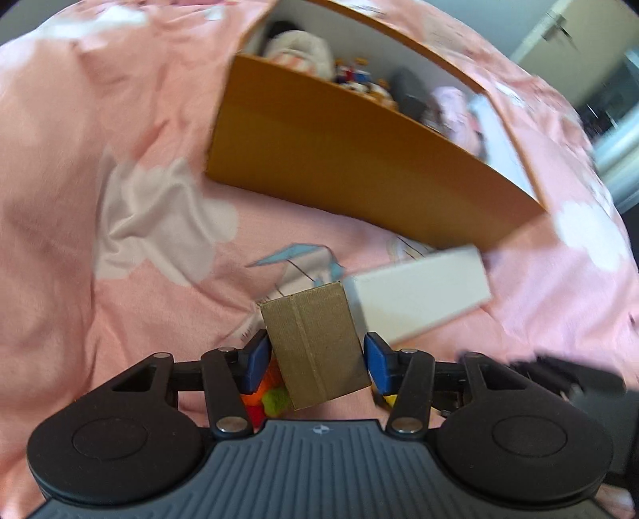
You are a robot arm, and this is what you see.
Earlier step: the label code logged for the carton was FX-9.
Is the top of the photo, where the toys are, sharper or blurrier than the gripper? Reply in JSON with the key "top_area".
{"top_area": "blurrier"}

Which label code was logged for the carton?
The logged label code was FX-9.

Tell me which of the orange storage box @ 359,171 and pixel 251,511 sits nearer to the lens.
pixel 251,511

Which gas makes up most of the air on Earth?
Nitrogen makes up most of the air on Earth.

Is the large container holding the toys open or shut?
It is open, with the things inside showing.

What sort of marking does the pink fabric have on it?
It has white cloud-like shapes printed on it.

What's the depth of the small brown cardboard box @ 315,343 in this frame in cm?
13.7

